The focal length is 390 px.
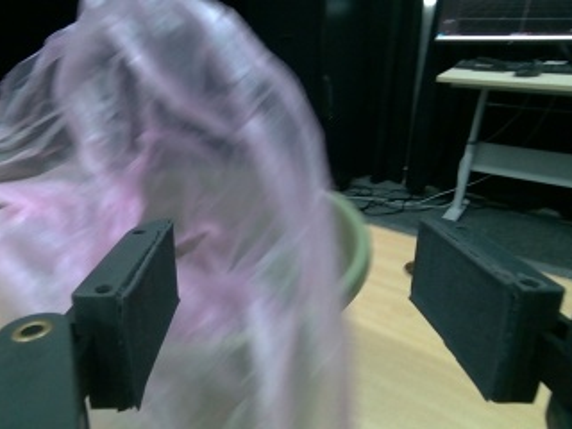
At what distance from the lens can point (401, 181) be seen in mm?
2365

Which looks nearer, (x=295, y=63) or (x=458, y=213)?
(x=295, y=63)

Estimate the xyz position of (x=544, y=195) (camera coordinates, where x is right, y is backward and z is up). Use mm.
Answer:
(1322, -2068, 96)

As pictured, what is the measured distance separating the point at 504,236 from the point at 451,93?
0.751 metres

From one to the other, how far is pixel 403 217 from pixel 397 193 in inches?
11.39

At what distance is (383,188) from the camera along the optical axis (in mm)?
2348

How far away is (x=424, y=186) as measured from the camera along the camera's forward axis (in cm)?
225.9

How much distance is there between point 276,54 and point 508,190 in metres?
1.435

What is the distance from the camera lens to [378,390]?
374mm

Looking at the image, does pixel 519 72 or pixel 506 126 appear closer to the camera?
pixel 519 72

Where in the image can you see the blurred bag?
[179, 179]

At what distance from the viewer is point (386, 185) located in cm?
238.1

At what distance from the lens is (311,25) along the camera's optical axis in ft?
5.029

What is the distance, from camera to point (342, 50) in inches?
69.81

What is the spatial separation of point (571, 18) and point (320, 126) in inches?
44.59

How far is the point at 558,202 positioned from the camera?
2047 millimetres

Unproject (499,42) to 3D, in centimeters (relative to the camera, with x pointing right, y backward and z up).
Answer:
(96.0, -180.4, 77.8)

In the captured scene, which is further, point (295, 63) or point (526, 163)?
point (526, 163)
